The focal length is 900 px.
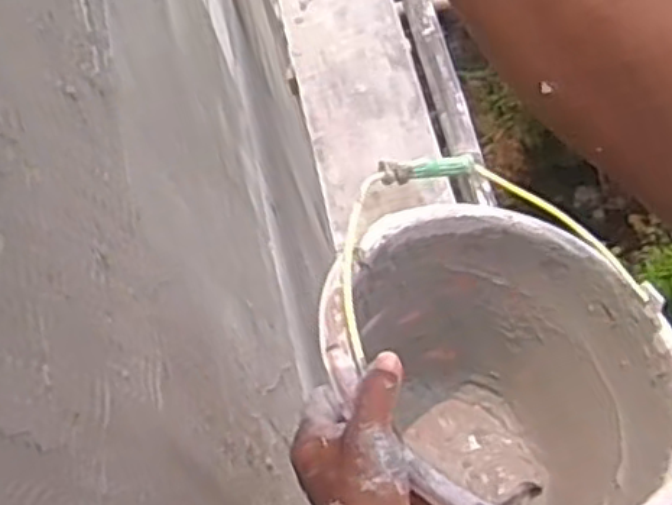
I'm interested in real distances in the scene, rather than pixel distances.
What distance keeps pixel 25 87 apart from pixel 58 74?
79 millimetres

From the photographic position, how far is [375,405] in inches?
20.38

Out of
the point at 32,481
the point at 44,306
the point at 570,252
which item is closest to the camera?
the point at 32,481

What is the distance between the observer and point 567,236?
67.7 centimetres

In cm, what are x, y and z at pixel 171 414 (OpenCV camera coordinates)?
(-11.1, 11.1, 63.7)

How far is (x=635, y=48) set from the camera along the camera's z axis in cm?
29.1

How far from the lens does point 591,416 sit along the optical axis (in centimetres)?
69.8

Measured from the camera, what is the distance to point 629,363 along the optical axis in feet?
2.182

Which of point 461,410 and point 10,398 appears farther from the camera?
point 461,410

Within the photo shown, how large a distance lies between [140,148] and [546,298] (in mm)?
359

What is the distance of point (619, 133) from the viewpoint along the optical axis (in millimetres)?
308

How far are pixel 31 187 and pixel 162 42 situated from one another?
56.3 cm

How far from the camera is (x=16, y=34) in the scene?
0.534 meters

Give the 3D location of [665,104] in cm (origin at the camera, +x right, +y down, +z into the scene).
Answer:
(11.1, -5.0, 29.4)

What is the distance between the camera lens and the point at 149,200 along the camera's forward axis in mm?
761

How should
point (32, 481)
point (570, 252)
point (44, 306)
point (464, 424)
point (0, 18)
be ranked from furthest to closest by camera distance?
point (464, 424) → point (570, 252) → point (0, 18) → point (44, 306) → point (32, 481)

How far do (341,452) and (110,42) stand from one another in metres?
0.423

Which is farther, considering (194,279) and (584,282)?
(194,279)

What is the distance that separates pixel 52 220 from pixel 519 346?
38.6 centimetres

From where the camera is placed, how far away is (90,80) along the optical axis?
683mm

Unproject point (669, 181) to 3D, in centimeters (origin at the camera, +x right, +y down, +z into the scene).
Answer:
(11.7, -2.5, 30.5)

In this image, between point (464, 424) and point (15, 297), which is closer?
point (15, 297)

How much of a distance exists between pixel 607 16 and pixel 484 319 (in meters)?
0.469
